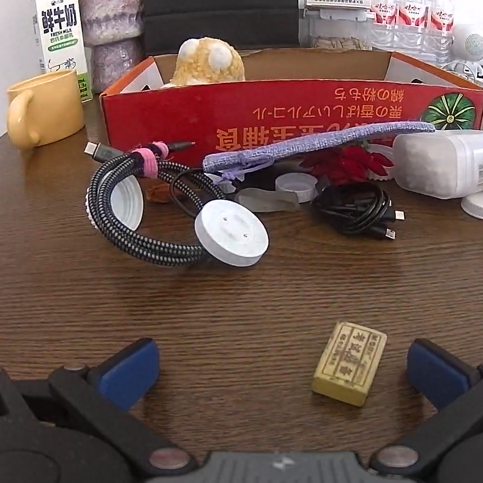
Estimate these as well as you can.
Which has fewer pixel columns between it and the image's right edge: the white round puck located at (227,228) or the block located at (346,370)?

the block

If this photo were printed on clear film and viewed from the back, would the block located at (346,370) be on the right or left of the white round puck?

left

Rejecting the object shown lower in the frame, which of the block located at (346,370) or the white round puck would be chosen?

the white round puck

